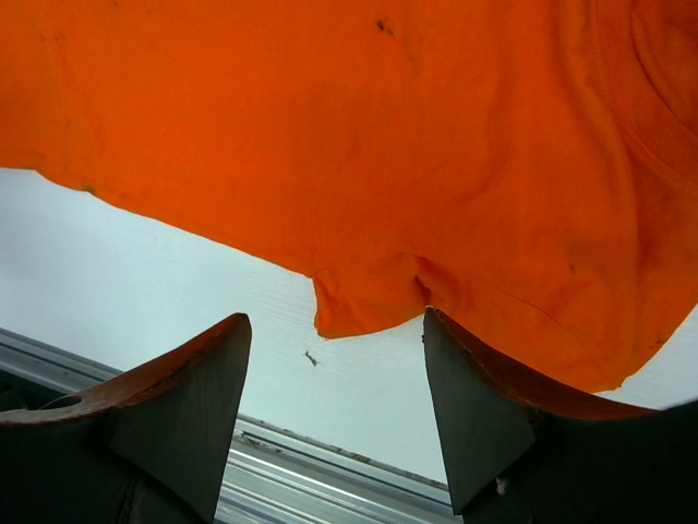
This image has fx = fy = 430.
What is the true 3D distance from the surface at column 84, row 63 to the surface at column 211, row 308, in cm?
It's about 18.9 cm.
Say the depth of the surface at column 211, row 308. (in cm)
Around 32.6 cm.
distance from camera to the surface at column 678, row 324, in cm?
21.9 cm or so.
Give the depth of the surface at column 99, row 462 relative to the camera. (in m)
Close to 0.061 m.
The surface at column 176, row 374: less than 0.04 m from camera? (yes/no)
No.
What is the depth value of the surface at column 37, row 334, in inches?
The depth is 16.1 in.
